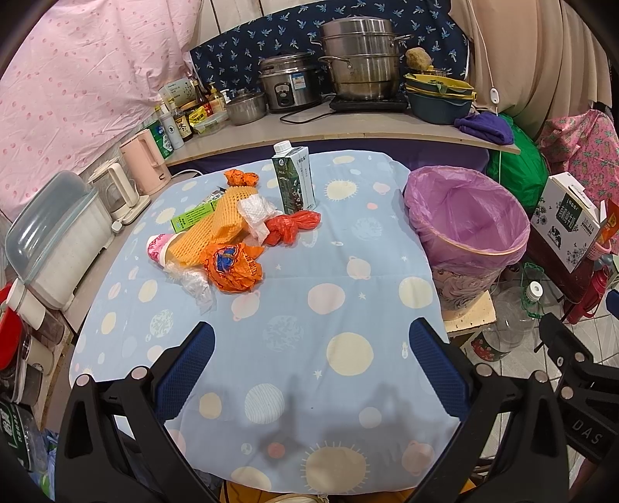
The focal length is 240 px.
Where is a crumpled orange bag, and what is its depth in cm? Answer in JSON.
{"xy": [234, 267], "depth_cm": 30.7}
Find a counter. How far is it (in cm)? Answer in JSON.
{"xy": [310, 132], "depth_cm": 65.5}
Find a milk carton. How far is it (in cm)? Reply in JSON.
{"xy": [292, 180], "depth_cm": 36.6}
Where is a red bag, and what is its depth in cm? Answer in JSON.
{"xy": [292, 228], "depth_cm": 36.7}
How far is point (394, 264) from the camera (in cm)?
32.5
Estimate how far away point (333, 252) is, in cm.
35.4
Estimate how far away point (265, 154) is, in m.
0.706
